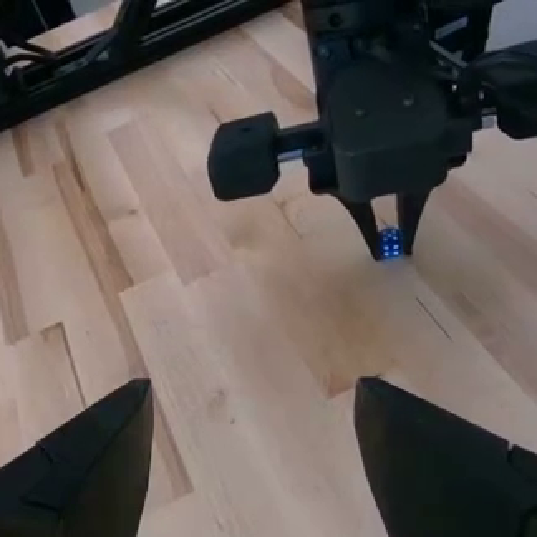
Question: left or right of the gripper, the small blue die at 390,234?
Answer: right

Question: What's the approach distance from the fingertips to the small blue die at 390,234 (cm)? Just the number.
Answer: 23.7

